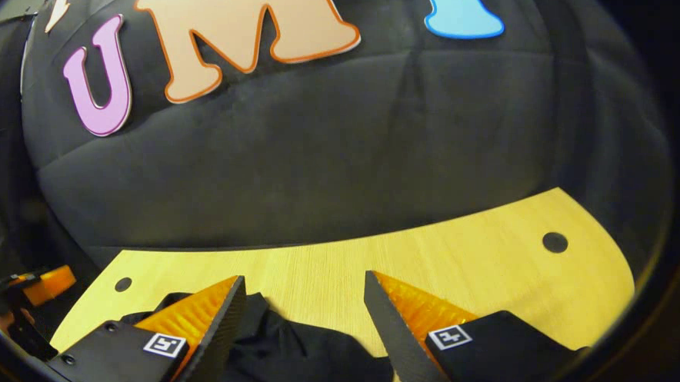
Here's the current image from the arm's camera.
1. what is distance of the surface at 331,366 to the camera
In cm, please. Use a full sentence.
As far as I can tell, the surface at 331,366 is 20.6 cm from the camera.
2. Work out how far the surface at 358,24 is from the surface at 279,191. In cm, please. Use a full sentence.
Measured point to point, the surface at 358,24 and the surface at 279,191 are 35.6 cm apart.
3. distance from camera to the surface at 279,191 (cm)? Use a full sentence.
From the lens, the surface at 279,191 is about 44.6 cm away.
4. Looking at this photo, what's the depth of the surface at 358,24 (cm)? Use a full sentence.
The depth at the surface at 358,24 is 32.2 cm.
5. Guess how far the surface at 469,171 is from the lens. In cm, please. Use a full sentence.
The surface at 469,171 has a depth from the camera of 43.6 cm.
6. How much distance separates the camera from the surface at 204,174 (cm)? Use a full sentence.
The image puts the surface at 204,174 at a depth of 42.4 cm.
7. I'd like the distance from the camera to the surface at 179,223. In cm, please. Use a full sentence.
The depth at the surface at 179,223 is 46.7 cm.
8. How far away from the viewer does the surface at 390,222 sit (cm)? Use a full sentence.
The surface at 390,222 lies at roughly 47.8 cm from the camera.
